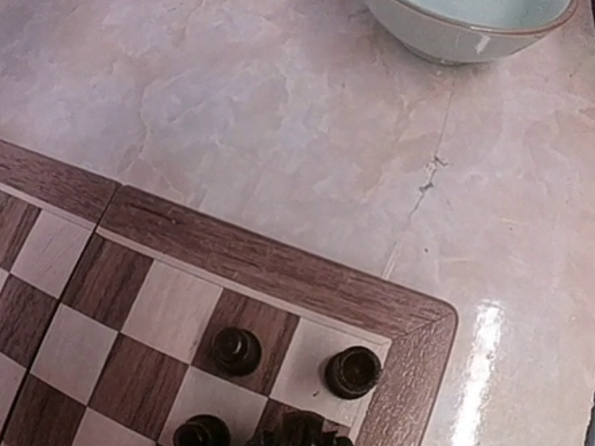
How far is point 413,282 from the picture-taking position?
19.5 centimetres

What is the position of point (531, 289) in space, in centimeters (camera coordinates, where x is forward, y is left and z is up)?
(19.2, -10.4, -2.9)

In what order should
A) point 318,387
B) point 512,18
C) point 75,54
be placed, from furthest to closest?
point 75,54
point 512,18
point 318,387

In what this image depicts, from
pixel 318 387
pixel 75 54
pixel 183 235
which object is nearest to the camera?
pixel 318 387

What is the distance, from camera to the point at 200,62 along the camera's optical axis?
24.3cm

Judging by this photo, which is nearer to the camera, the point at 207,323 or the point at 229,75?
the point at 207,323

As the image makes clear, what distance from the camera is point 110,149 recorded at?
0.731 feet

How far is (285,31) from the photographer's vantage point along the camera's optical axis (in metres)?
0.251

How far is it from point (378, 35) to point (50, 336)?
22.1 centimetres

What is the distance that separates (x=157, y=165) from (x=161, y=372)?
102 millimetres

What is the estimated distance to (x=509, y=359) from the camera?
181mm

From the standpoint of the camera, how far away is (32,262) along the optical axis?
0.173 meters

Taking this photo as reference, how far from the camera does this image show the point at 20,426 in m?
0.148

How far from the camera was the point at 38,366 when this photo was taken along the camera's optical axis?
0.515 ft

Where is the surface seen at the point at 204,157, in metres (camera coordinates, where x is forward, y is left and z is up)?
(0.220, 0.044, 0.031)

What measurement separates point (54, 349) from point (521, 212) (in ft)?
0.688

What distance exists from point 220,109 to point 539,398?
200mm

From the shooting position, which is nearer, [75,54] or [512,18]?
[512,18]

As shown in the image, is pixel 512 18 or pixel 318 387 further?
pixel 512 18

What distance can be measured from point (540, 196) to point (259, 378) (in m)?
0.155

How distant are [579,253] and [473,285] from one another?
0.060 metres

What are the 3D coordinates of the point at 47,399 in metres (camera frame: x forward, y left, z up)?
(0.152, 0.093, -0.066)

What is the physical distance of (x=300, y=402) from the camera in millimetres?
153
